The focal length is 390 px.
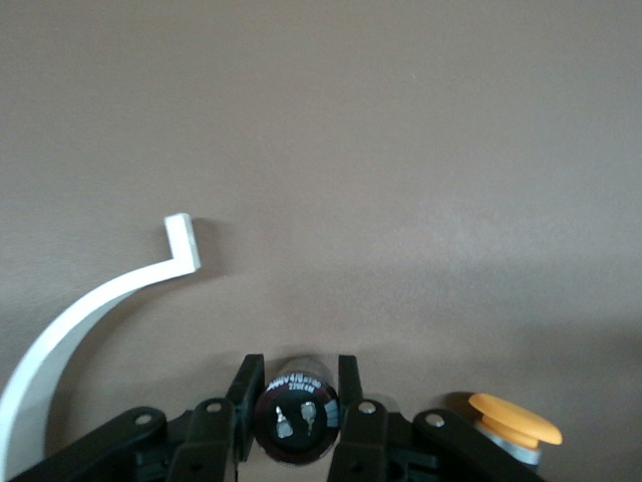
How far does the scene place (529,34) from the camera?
21.3 centimetres

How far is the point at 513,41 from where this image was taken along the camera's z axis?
211 mm

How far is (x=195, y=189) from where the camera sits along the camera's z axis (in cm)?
18.2

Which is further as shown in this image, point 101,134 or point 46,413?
point 101,134

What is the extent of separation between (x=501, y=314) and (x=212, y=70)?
186mm

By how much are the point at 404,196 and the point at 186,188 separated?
105 millimetres

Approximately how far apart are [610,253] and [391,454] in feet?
0.555

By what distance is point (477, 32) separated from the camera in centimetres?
21.0

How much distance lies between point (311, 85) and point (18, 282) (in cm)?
16.2

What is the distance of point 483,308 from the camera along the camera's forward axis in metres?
0.190

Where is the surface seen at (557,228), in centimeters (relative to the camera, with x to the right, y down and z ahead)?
(12.0, -0.9, 19.9)

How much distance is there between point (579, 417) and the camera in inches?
7.38

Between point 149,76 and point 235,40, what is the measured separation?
0.046 m

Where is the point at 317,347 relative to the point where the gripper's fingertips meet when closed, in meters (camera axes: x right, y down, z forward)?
(0.007, -0.015, 0.015)

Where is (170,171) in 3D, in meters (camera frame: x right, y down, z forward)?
(-0.072, -0.035, 0.182)

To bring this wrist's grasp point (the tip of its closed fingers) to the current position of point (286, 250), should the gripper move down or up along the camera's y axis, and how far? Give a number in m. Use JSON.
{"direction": "up", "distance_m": 0.060}

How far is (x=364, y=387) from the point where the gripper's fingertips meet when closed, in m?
0.032

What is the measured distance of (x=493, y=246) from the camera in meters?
0.195

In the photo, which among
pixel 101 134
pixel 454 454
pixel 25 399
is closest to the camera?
pixel 454 454

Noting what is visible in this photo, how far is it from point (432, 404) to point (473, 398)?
0.062 ft

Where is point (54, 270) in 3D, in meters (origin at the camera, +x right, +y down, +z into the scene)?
(-0.119, 0.011, 0.170)

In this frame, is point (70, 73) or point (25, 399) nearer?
point (25, 399)

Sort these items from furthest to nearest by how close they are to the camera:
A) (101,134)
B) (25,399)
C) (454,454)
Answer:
(101,134)
(25,399)
(454,454)

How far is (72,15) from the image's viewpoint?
0.610 feet

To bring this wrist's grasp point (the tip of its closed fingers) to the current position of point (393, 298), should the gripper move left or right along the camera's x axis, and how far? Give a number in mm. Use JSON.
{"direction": "right", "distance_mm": 44}

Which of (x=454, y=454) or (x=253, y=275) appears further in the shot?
(x=253, y=275)

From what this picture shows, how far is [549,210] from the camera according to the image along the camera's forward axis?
0.200m
